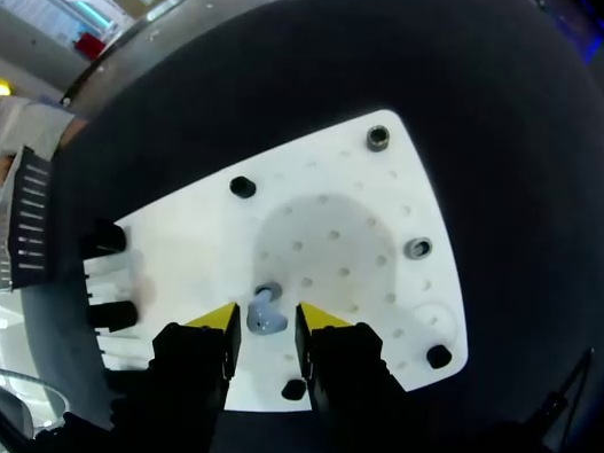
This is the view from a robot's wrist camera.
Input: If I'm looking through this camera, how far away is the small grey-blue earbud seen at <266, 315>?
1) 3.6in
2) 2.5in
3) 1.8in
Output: 1
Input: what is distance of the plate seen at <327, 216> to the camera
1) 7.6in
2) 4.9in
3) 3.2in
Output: 2
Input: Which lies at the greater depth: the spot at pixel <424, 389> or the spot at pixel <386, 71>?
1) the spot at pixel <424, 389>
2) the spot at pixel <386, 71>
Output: 2
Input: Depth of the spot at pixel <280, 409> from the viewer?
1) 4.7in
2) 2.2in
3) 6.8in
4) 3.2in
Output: 1
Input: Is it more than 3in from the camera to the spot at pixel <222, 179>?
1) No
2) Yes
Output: 2
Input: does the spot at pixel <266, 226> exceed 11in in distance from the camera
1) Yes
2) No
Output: 2
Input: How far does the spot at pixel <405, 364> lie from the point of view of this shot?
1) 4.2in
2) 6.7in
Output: 1
